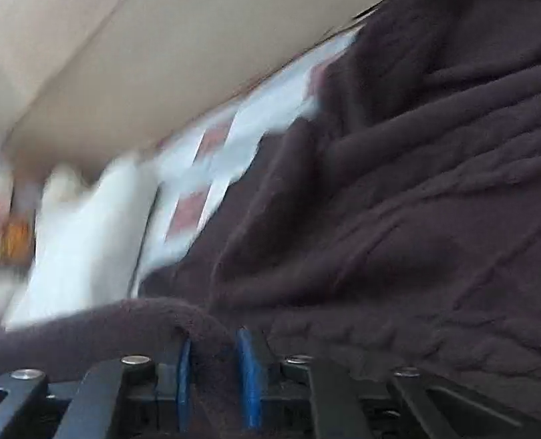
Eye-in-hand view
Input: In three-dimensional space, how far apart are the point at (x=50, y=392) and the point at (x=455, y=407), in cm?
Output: 7.2 cm
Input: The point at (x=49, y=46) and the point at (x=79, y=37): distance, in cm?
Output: 6.2 cm
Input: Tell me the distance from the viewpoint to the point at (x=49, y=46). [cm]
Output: 71.2 cm
